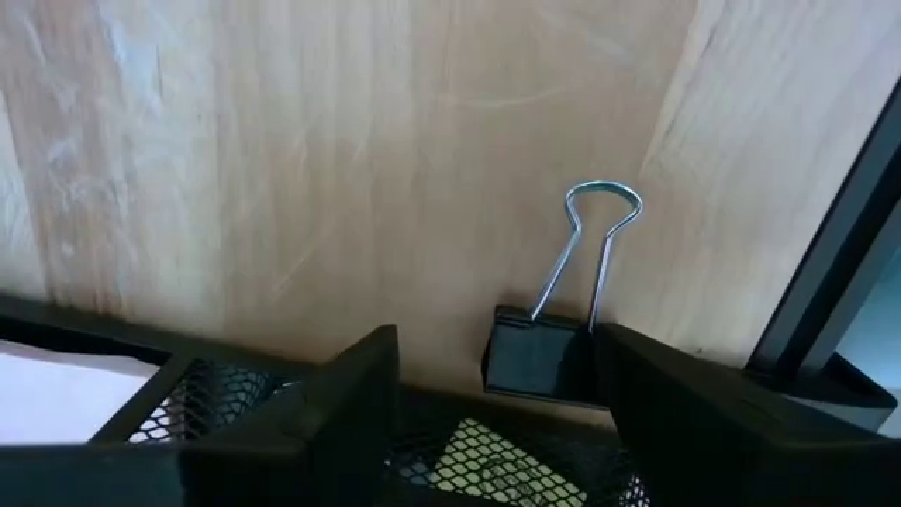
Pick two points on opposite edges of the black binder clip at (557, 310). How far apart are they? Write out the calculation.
Real span ≈ 5.2 cm
Opposite edges: (542, 399), (580, 184)
Apparent span = √((580 - 542)² + (399 - 184)²) = 218 px
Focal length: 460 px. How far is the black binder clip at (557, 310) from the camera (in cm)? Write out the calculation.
Depth = focal length · real span / apparent span = 460 · 5.2 / 218 = 11.0 cm
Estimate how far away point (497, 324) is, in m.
0.107
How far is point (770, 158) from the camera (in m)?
0.093
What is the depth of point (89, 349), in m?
0.112
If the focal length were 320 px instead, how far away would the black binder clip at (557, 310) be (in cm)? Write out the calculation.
Depth = focal length · real span / apparent span = 320 · 5.2 / 218 = 7.6 cm
